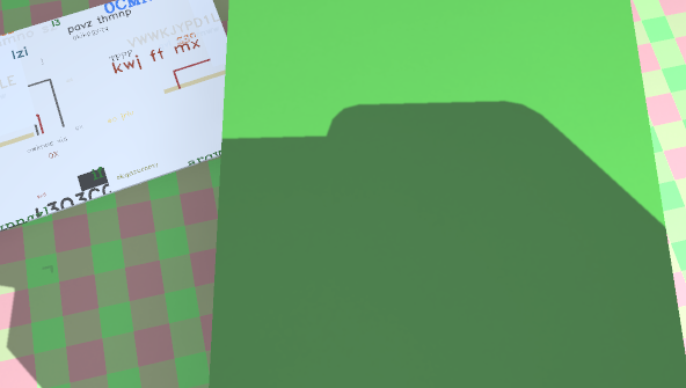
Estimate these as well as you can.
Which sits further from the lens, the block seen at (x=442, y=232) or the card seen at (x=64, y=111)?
card

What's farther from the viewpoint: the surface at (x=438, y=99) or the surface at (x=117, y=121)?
surface at (x=117, y=121)

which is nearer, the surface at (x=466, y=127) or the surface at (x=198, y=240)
surface at (x=466, y=127)

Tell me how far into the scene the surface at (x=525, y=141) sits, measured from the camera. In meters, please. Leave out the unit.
0.086

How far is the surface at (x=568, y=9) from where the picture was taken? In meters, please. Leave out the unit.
0.093

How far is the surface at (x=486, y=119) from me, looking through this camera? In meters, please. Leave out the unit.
0.087

